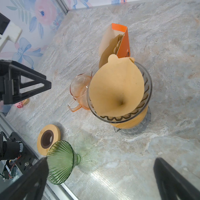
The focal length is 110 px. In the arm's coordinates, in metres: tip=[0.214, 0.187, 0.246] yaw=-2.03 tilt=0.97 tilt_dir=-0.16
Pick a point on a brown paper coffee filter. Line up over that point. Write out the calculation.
Brown paper coffee filter: pixel (116, 88)
Where the gripper would land: (136, 158)
Error right in the picture ≈ -0.006 m
Error up in the picture ≈ 0.124 m
Picture right, in the arm's axes = (cos(yaw), sin(yaw)) = (cos(-2.03), sin(-2.03)) = (-0.443, -0.896)
Picture up, in the arm's axes = (-sin(yaw), cos(yaw)) = (0.896, -0.443)
Move = error right × picture right + error up × picture up = -0.006 × (-0.443, -0.896) + 0.124 × (0.896, -0.443) = (0.114, -0.050) m
Goal = tip + move = (0.214, 0.187) + (0.114, -0.050) = (0.328, 0.137) m
Distance to move = √(0.114² + (-0.050)²) = 0.124 m
Already lined up (within 0.02 m)? 0.124 ≥ 0.02, so no
